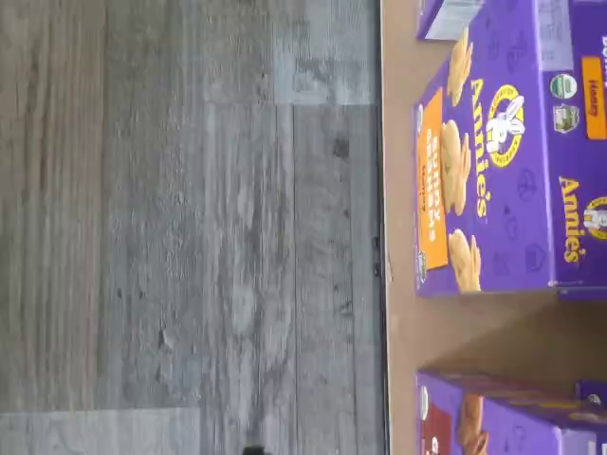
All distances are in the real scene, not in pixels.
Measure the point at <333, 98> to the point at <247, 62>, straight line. 7.9 centimeters
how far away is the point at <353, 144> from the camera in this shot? 48.6 centimeters
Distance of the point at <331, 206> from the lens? 47.9 centimeters
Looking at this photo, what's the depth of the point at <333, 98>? 48.8 centimeters
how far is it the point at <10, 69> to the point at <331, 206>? 28.9 centimeters
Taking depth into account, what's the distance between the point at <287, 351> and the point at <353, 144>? 18.1 centimeters
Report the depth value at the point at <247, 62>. 48.8 centimeters
